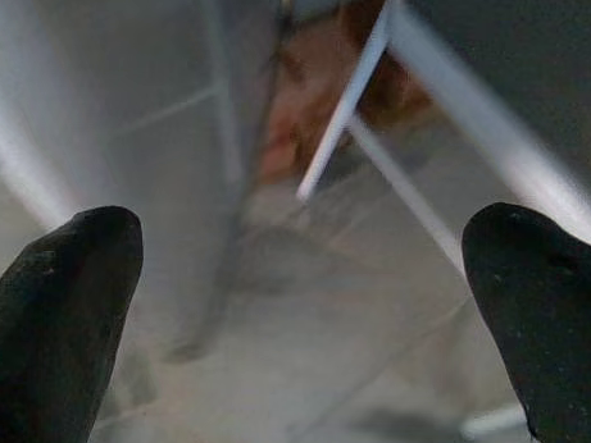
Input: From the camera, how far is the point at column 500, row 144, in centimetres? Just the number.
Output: 43.9
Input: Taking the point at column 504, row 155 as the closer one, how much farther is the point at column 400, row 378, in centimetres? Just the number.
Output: 28.2
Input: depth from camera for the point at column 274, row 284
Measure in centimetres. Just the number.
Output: 77.9
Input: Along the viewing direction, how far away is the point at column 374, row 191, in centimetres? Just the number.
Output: 82.9
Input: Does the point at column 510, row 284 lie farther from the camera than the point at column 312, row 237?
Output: No.
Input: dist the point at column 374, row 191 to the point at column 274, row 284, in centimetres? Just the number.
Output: 21.8
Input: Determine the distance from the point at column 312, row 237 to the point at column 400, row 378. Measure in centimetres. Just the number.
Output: 23.9
